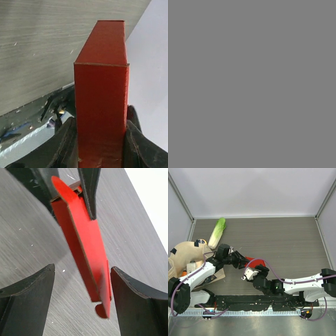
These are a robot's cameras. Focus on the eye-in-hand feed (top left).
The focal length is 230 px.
Q: Need the closer of the surface at (90, 71) and the surface at (102, 43) to the camera.
A: The surface at (90, 71).
Q: The red paper box near (101, 90) from the surface at (102, 43), distance? Roughly is fine.
A: 4 centimetres.
Q: The red paper box near (101, 90) is how far from the camera? Roughly is fine.
A: 11 centimetres.
Q: How far from the camera would you say the surface at (65, 10) is? Roughly is fine.
A: 31 centimetres.
Q: Hey, which is nearer the camera, the surface at (52, 54) or the surface at (163, 65)?
A: The surface at (52, 54).
